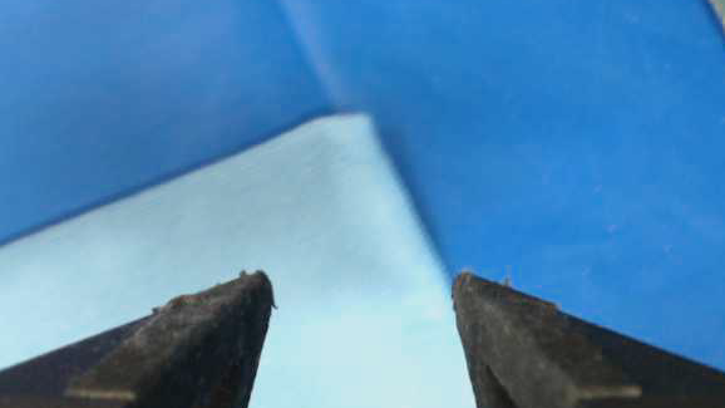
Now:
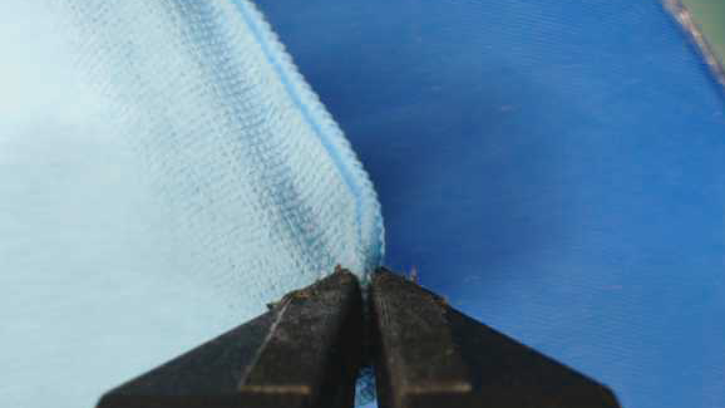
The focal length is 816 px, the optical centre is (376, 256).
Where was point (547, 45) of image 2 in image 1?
[713, 209]
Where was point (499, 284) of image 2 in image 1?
hidden
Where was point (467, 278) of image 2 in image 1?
hidden
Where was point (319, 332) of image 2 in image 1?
on the gripper
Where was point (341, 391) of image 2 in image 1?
on the gripper
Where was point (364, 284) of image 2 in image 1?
on the gripper
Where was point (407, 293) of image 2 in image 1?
on the gripper
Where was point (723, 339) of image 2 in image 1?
out of view
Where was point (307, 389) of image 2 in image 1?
on the gripper
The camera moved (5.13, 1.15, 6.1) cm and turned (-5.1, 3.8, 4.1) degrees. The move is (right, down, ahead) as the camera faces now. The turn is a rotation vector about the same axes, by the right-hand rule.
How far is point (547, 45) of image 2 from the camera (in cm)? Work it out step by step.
Same point in image 1: (713, 209)
Lens distortion: small
Corrected for the turn = (713, 209) rotated by (5.1, -3.8, -4.1) degrees = (648, 116)
Shift in x = 648 − 547 = 101 px
Pixels from centre = 648 − 376 = 272 px
Depth = (focal length × move right − pixels from centre × move ahead) / shift = (816 × 5.13 − 272 × 6.1) / 101 = (4186.08 − 1659.2) / 101 = 2526.88 / 101 = 25.0 cm
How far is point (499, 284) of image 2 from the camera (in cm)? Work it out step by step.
Same point in image 1: hidden, so can't triangulate
Depth ≈ 23.7 cm
